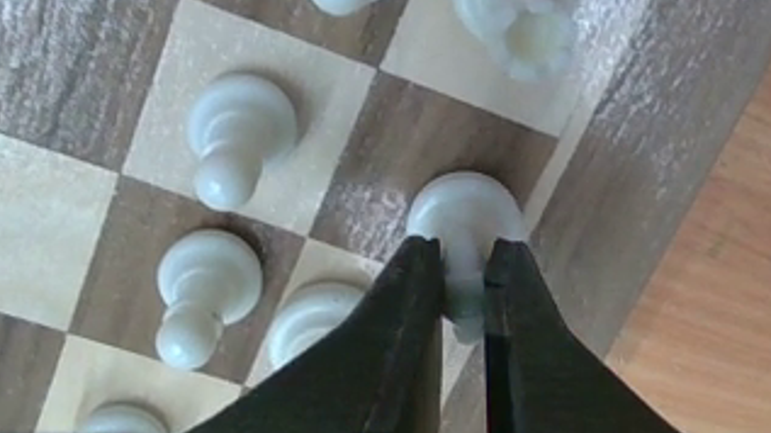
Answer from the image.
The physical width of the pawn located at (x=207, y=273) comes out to 1.5 centimetres.
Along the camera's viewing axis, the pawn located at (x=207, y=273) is 15.9 centimetres out.
